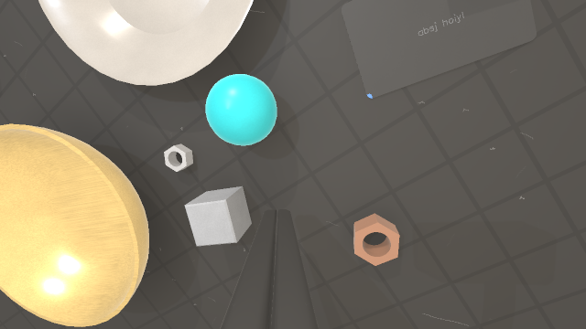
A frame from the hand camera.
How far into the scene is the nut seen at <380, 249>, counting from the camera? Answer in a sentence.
The nut seen at <380, 249> sits 15.9 cm from the camera.

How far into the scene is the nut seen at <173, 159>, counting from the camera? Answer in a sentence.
The nut seen at <173, 159> sits 17.6 cm from the camera.

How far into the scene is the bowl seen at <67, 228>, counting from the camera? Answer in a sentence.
The bowl seen at <67, 228> sits 20.8 cm from the camera.

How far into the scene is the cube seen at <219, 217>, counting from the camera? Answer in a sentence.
The cube seen at <219, 217> sits 15.1 cm from the camera.

